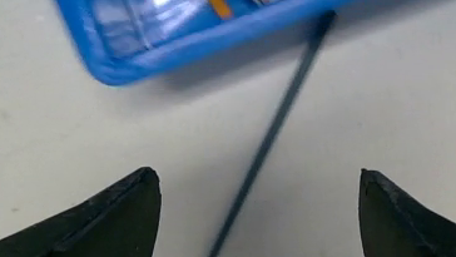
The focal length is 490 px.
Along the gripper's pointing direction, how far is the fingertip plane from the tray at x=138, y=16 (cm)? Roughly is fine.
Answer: 12 cm
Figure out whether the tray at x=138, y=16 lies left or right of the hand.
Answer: left
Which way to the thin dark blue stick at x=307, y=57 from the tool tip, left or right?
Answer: right
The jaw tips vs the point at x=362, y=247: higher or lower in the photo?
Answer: higher
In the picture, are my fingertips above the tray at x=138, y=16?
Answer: no
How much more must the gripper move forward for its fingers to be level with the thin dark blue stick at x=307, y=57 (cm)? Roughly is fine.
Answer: 12 cm
